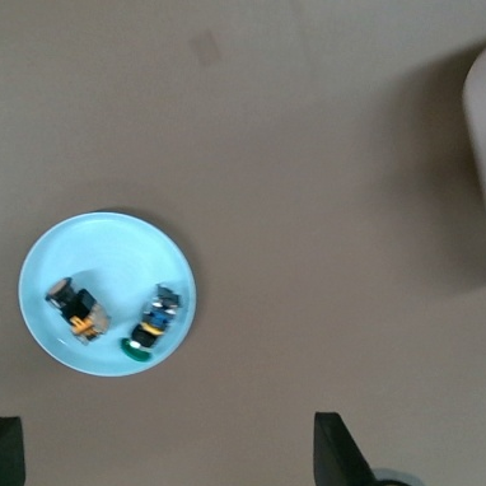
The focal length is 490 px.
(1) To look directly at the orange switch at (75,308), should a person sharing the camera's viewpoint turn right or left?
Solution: left
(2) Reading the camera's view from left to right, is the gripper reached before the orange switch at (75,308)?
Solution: no
